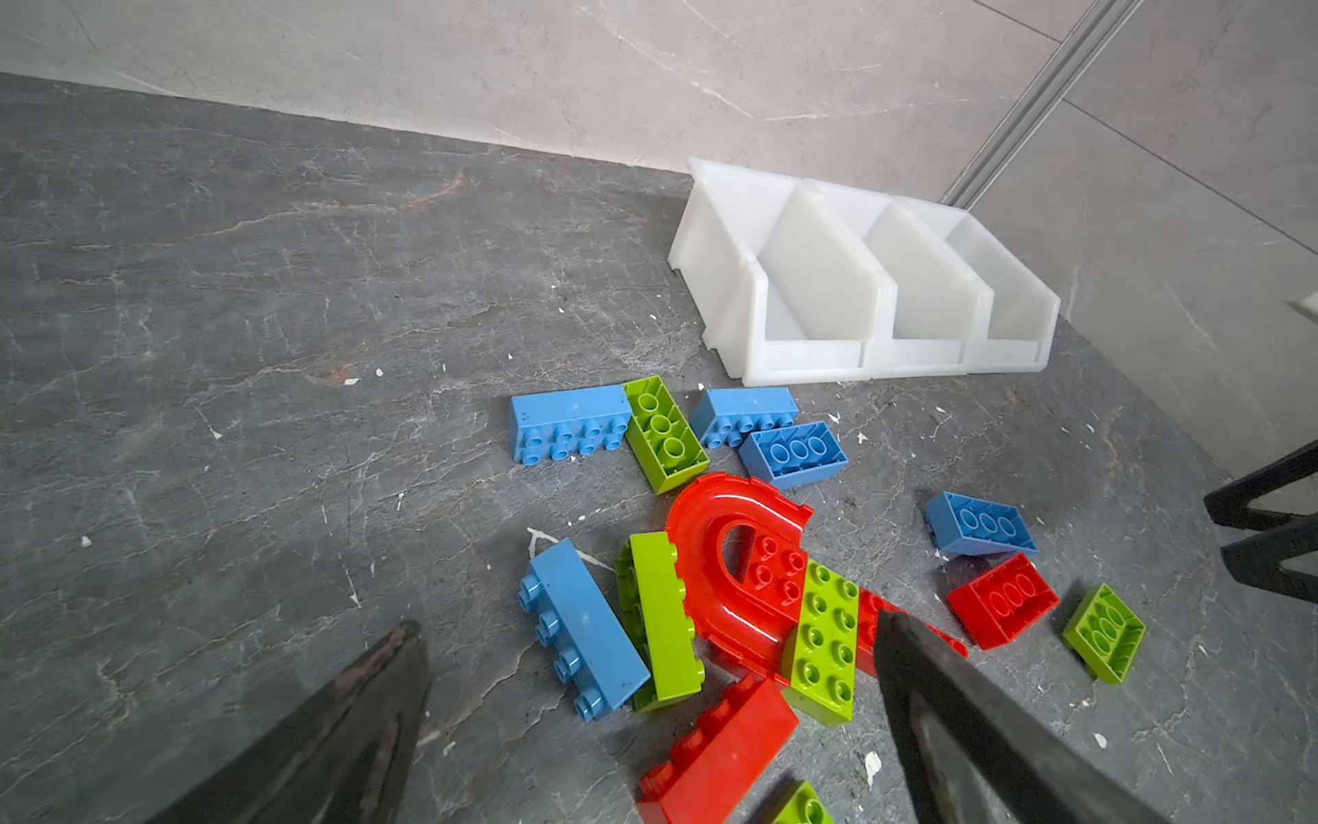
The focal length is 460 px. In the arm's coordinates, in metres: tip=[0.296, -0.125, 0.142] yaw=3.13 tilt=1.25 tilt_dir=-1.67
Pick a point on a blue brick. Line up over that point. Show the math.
Blue brick: pixel (579, 627)
Spot straight below the gripper: (566, 761)
Gap right in the picture ~ -0.004 m
Gap up in the picture ~ 0.037 m
Picture right, in the arm's axes = (cos(yaw), sin(yaw)) = (cos(3.13), sin(3.13)) = (-1.000, 0.012)
Picture up, in the arm's axes = (-sin(yaw), cos(yaw)) = (-0.012, -1.000)
Move = gap right * picture right + gap up * picture up = -0.004 * (-1.000, 0.012) + 0.037 * (-0.012, -1.000) = (0.004, -0.037) m
New position = tip + move = (0.296, -0.125) + (0.004, -0.037) = (0.300, -0.162) m
Distance to move = sqrt(0.004**2 + (-0.037)**2) = 0.037 m
Lined up before the move (within 0.02 m)? 0.037 >= 0.02, so no
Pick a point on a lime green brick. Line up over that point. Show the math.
Lime green brick: pixel (652, 590)
Spot straight below the gripper: (566, 761)
Gap right in the picture ~ 0.026 m
Gap up in the picture ~ 0.053 m
Picture right, in the arm's axes = (cos(yaw), sin(yaw)) = (cos(3.13), sin(3.13)) = (-1.000, 0.012)
Picture up, in the arm's axes = (-sin(yaw), cos(yaw)) = (-0.012, -1.000)
Move = gap right * picture right + gap up * picture up = 0.026 * (-1.000, 0.012) + 0.053 * (-0.012, -1.000) = (-0.027, -0.053) m
New position = tip + move = (0.296, -0.125) + (-0.027, -0.053) = (0.269, -0.178) m
Distance to move = sqrt((-0.027)**2 + (-0.053)**2) = 0.059 m
Lined up before the move (within 0.02 m)? 0.059 >= 0.02, so no
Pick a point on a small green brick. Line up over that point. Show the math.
Small green brick: pixel (821, 642)
Spot straight below the gripper: (566, 761)
Gap right in the picture ~ 0.114 m
Gap up in the picture ~ 0.044 m
Picture right, in the arm's axes = (cos(yaw), sin(yaw)) = (cos(3.13), sin(3.13)) = (-1.000, 0.012)
Picture up, in the arm's axes = (-sin(yaw), cos(yaw)) = (-0.012, -1.000)
Move = gap right * picture right + gap up * picture up = 0.114 * (-1.000, 0.012) + 0.044 * (-0.012, -1.000) = (-0.115, -0.043) m
New position = tip + move = (0.296, -0.125) + (-0.115, -0.043) = (0.181, -0.168) m
Distance to move = sqrt((-0.115)**2 + (-0.043)**2) = 0.123 m
Lined up before the move (within 0.02 m)? 0.123 >= 0.02, so no
